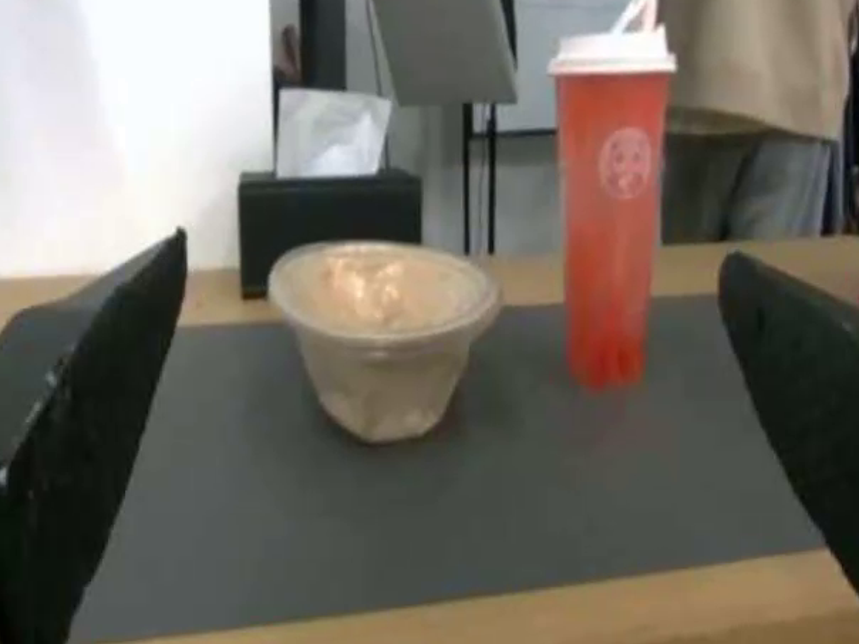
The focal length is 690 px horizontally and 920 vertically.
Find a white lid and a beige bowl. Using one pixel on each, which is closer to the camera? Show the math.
White lid: pixel (627, 49), depth: about 46.0 cm
Beige bowl: pixel (371, 371), depth: about 38.8 cm
Comparison: 38.8 < 46.0
Closer: beige bowl
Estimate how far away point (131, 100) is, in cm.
83.8
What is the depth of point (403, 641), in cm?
28.2
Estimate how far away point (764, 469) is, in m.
0.393
